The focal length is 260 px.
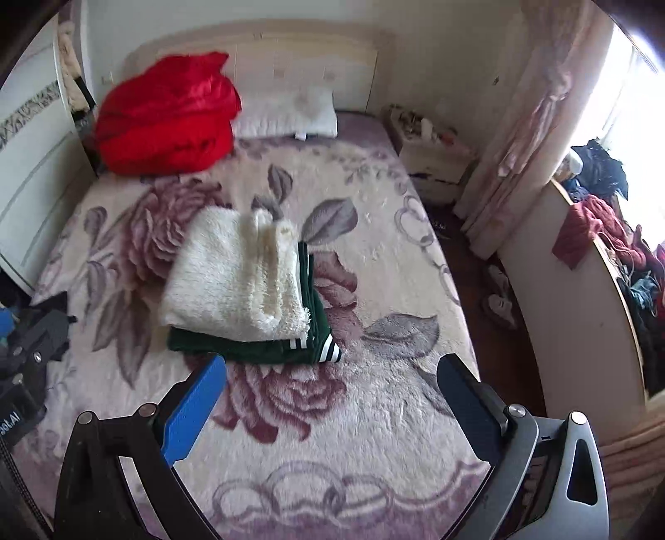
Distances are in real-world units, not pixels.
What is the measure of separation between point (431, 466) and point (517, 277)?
4.773 feet

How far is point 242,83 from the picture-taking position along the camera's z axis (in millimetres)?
947

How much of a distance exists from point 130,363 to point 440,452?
0.827 m

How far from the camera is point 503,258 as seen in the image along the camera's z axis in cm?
150.0

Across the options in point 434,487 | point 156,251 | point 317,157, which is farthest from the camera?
point 317,157

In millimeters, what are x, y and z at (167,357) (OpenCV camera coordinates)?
(-398, 186, 532)

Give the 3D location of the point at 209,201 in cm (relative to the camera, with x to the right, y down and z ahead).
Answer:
(-41.8, -29.0, 81.4)

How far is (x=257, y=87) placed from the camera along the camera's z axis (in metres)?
0.981

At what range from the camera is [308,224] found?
798 mm

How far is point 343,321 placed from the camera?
25.55 inches

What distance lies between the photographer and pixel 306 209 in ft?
2.731

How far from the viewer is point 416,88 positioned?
3.546 feet

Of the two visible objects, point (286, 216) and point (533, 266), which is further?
point (533, 266)

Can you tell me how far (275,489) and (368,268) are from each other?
635mm

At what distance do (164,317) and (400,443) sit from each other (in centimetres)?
59.4

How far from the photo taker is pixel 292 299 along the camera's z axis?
498 millimetres

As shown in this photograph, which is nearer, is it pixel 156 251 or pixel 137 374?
pixel 137 374
